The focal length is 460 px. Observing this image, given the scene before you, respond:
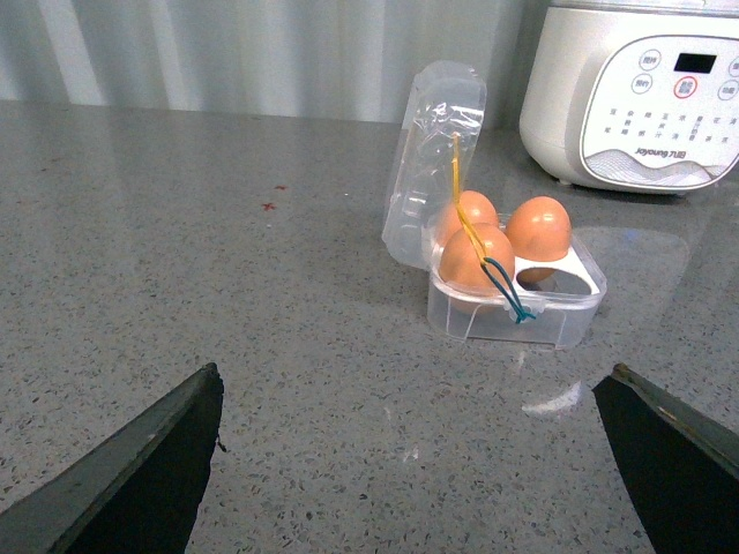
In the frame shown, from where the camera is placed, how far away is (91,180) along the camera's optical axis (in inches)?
17.83

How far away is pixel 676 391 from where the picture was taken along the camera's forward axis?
0.24m

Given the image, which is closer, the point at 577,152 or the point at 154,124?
the point at 577,152

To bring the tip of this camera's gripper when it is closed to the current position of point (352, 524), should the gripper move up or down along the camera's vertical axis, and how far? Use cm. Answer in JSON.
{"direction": "down", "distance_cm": 7.0}

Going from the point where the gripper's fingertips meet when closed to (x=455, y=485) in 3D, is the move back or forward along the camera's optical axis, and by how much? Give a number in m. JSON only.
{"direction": "forward", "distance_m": 0.087}

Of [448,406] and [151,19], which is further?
[151,19]

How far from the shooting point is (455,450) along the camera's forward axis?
0.665ft

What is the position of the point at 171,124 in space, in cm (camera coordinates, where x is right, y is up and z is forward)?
(-28.3, 22.9, 65.6)

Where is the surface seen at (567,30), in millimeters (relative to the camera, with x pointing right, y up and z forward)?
(192, 245, 441)

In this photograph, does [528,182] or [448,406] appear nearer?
[448,406]

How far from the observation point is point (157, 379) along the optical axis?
231 mm

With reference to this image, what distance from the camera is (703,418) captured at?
80 millimetres

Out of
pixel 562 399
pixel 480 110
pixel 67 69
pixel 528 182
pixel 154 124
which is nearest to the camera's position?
pixel 480 110

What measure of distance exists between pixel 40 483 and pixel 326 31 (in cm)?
65.7

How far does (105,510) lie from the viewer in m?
0.06

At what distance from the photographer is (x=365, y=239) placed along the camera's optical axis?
37.0 cm

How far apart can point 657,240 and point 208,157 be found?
1.544ft

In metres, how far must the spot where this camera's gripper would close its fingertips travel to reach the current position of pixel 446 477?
0.11

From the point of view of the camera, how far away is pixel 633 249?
1.256 ft

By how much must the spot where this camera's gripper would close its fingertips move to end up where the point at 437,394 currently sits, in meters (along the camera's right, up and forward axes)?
(0.025, -0.034, 0.130)

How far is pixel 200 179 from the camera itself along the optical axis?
46.7 centimetres

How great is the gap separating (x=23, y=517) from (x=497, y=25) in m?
0.74

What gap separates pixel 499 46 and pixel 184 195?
1.634 ft

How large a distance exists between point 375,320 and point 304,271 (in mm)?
73

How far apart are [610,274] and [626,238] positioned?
7.7cm

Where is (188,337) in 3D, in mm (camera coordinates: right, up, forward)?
(-101, -30, 258)

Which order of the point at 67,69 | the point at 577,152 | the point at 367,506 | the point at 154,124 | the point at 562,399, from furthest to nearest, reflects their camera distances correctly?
the point at 67,69, the point at 154,124, the point at 577,152, the point at 562,399, the point at 367,506
